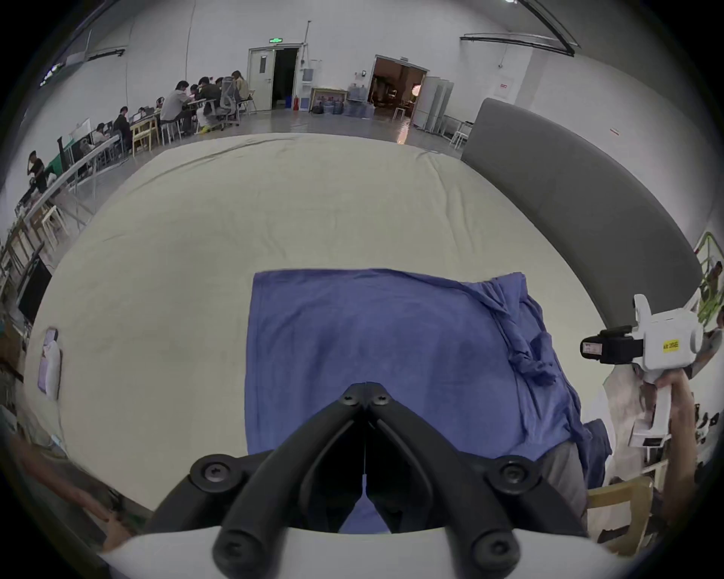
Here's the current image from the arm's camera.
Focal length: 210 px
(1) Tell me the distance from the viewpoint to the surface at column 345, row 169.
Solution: Roughly 0.651 meters from the viewpoint.
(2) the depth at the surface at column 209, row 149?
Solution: Somewhere near 0.693 meters.
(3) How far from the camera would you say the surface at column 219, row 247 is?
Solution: Somewhere near 0.354 meters.
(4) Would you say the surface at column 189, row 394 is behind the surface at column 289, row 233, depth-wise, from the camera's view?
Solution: No.
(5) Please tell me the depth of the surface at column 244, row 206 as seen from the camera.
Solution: Roughly 0.442 meters from the viewpoint.
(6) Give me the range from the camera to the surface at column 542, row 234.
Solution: Approximately 0.731 meters.
